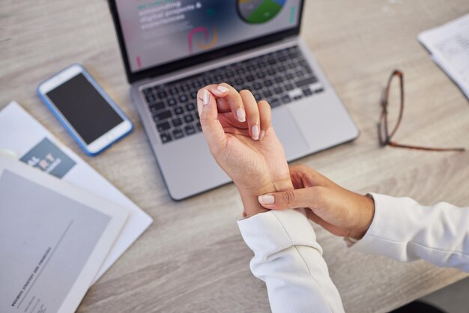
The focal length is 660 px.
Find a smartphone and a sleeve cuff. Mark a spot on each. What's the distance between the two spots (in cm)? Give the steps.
Smartphone: at (85, 109), depth ≈ 96.7 cm
Sleeve cuff: at (277, 231), depth ≈ 83.3 cm
Gap across the image ≈ 32.1 cm
Depth gap = 96.7 − 83.3 = 13.4 cm
Distance = √(gap across the image² + depth gap²) = √(32.1² + 13.4²) = 34.8 cm
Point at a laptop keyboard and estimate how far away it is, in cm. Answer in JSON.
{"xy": [243, 74], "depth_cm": 101.7}
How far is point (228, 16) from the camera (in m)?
0.97
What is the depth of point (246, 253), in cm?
91.3
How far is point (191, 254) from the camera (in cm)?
90.7
